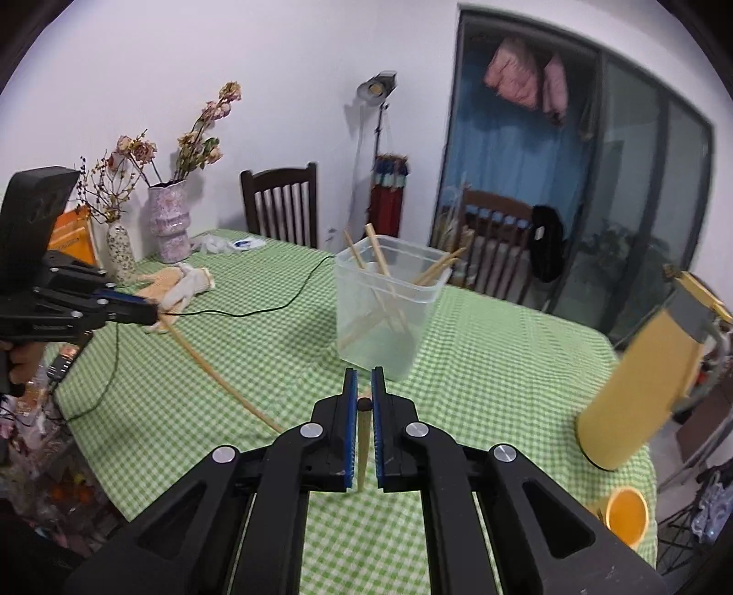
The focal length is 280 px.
The range from the camera to the point at (270, 179) is 36.8 in.
The point at (382, 339) and the point at (270, 179) are 32.5 in apart.
Taking depth into account, the point at (398, 120) and the point at (555, 294) are 69.9 in apart.
The depth of the point at (398, 120) is 62.0 in.
Measured from the camera, the farther of the point at (555, 294) and the point at (560, 360) is the point at (555, 294).
In this image, the depth of the point at (322, 106) is roughly 50.9 in.
The point at (386, 366) sits 16.9 in from the camera.
